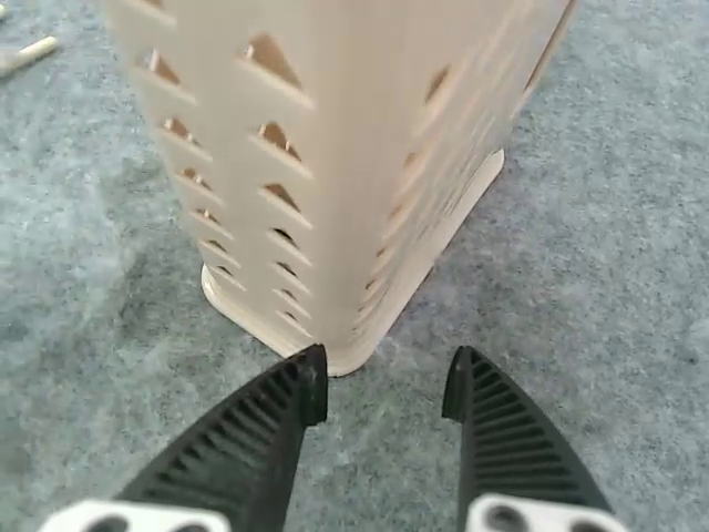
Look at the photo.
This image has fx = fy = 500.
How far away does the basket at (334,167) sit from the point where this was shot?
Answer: Roughly 80 mm from the viewpoint.
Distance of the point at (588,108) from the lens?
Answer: Around 228 mm.
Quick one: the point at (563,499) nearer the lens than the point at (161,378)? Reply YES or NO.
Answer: YES.
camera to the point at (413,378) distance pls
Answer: Estimated at 164 mm.
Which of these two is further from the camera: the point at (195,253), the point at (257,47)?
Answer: That's the point at (195,253).
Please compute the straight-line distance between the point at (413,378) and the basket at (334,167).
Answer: Roughly 102 mm.
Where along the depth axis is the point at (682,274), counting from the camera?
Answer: 189 mm from the camera.
